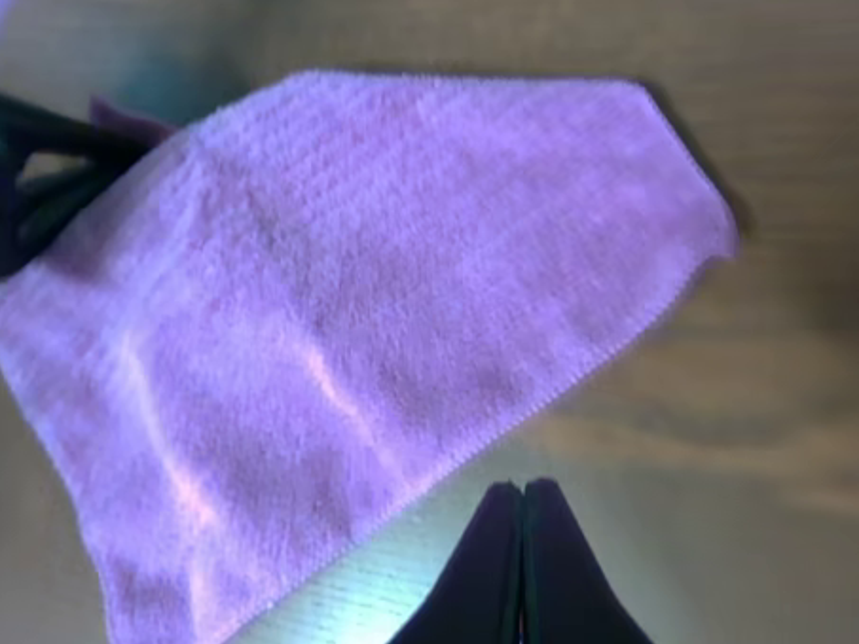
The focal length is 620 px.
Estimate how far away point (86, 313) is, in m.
0.26
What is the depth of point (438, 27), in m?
0.26
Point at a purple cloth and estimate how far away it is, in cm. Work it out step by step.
Pixel: (395, 247)
Edge pixels: (66, 485), (616, 81)
Apparent size = sqrt((616 - 66)^2 + (485 - 81)^2) = 682 px
Real size ≈ 28.2 cm
Distance from the camera = focal length * real size / apparent size = 620 * 28.2 / 682 = 25.6 cm
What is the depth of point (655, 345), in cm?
21.5
